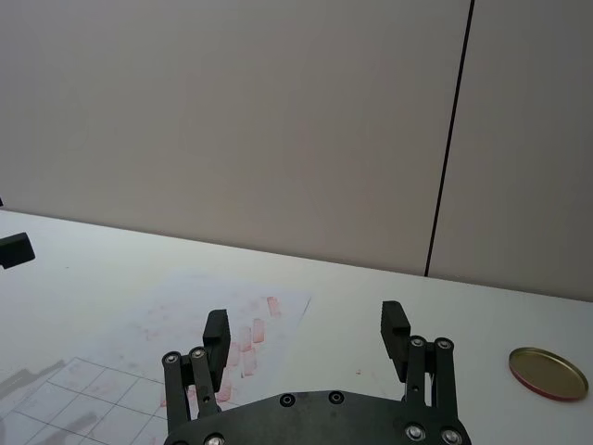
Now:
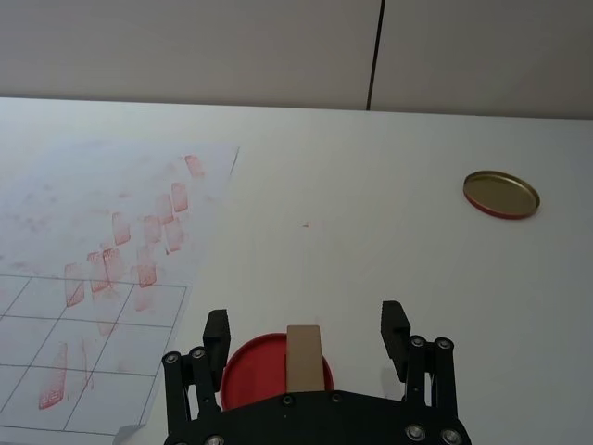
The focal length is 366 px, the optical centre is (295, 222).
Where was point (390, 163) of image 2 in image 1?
[440, 327]
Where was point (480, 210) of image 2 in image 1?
[525, 386]
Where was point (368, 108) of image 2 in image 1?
[426, 273]
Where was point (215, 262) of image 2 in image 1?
[278, 392]
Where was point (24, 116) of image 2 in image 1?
[156, 249]
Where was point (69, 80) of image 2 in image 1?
[193, 226]
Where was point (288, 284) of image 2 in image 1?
hidden
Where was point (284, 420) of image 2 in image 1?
on the gripper
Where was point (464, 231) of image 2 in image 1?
[507, 404]
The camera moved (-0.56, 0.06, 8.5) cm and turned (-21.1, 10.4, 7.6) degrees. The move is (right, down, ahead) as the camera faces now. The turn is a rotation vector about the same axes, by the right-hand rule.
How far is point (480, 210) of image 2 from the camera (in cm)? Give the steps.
Same point in image 1: (525, 386)
Lens distortion: small
With the camera's turn undone = (525, 386) rotated by (21.1, -10.4, -7.6) degrees = (437, 212)
Disparity in x = 437 - 480 = -43 px
Pixels from centre = 437 - 295 = 142 px
Depth = (focal length × move right - pixels from centre × move ahead) / disparity = (366 × (-0.56) - 142 × 8.5) / (-43) = (-204.96 - 1207) / (-43) = -1411.96 / (-43) = 32.8 cm
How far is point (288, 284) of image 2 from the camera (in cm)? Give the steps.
Same point in image 1: hidden, so can't triangulate
Depth ≈ 27.6 cm
